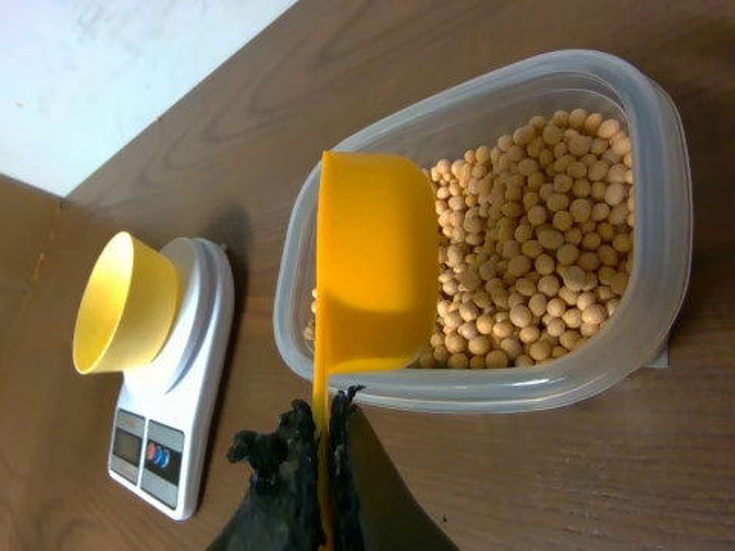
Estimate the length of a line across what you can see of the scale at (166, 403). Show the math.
Actual size ≈ 21.2 cm
Edges: (148, 500), (197, 238)
Apparent size = √((197 − 148)² + (500 − 238)²) = 267 px
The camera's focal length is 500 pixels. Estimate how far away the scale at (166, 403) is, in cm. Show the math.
Depth = focal length × actual size / apparent size = 500 × 21.2 / 267 = 39.7 cm
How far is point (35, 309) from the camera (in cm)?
98.2
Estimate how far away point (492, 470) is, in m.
0.209
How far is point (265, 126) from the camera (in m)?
0.469
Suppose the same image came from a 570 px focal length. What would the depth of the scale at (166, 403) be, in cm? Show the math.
Depth = focal length × actual size / apparent size = 570 × 21.2 / 267 = 45.3 cm
